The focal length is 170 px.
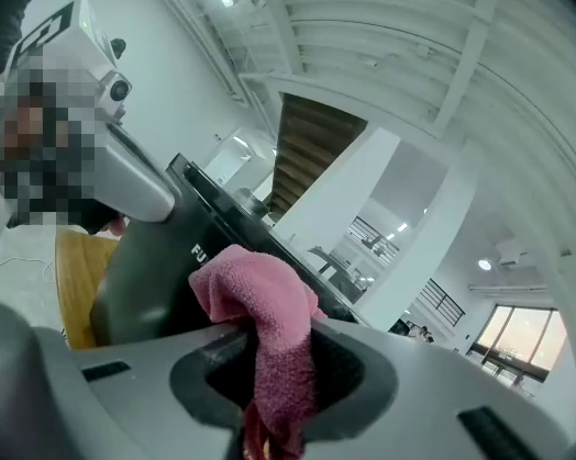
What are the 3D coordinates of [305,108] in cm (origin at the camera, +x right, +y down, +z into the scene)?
(24.9, -173.0, 206.4)

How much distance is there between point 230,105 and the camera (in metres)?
2.885

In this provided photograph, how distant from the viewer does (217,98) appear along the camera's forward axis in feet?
8.479

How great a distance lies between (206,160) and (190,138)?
0.647 metres

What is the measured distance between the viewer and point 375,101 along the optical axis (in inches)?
49.29

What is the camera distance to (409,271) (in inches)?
33.92

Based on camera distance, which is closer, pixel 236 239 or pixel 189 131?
pixel 236 239

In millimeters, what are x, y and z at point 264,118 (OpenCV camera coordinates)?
(-447, -2197, 2897)

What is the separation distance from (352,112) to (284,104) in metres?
1.200

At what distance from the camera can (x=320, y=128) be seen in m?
2.170

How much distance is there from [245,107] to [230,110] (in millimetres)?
373

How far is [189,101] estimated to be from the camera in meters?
2.282

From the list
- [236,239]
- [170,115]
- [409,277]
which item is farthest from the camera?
[170,115]

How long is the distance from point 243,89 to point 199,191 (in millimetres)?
3342

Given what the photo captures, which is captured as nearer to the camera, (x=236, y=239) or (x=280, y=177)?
(x=236, y=239)

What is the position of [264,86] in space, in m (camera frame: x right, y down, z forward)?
(-0.362, -2.328, 2.197)

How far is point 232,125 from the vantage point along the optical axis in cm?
323.9

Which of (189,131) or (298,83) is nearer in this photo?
(298,83)

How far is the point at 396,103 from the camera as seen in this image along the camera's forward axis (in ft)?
3.735

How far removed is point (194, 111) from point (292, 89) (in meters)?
1.949

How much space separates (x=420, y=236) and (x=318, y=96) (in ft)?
6.110

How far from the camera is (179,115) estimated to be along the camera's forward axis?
2.331 metres

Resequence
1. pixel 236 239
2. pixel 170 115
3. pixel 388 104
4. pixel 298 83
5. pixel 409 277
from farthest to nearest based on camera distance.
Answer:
pixel 170 115 > pixel 298 83 > pixel 388 104 > pixel 409 277 > pixel 236 239
